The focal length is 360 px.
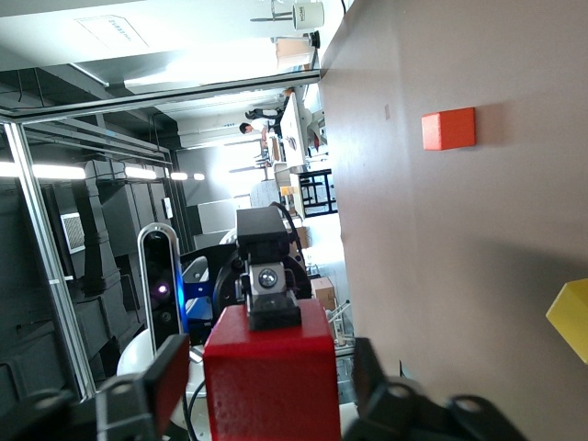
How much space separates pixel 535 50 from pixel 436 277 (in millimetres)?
396

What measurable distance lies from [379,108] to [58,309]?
1.363m

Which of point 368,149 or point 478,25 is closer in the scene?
point 478,25

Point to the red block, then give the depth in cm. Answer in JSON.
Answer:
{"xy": [267, 376], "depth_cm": 12.9}

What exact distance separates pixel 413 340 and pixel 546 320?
45.0 cm

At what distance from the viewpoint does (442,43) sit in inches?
19.94

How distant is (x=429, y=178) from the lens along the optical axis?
0.611 metres

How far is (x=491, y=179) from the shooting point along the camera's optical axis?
444 millimetres

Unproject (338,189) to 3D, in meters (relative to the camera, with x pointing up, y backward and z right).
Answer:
(0.121, -1.340, 0.159)

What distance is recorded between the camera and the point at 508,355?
46.3 centimetres

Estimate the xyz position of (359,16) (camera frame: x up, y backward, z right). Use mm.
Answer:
(487, -838, 150)

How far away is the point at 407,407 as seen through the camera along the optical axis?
0.103 meters

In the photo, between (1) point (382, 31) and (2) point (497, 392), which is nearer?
(2) point (497, 392)

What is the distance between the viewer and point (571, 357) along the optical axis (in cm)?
36.0

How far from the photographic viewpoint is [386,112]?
76.3 centimetres

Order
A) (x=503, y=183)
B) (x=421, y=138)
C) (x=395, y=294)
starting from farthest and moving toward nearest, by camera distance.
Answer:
(x=395, y=294) → (x=421, y=138) → (x=503, y=183)

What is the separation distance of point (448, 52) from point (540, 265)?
1.019 ft

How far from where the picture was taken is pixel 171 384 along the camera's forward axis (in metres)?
0.133
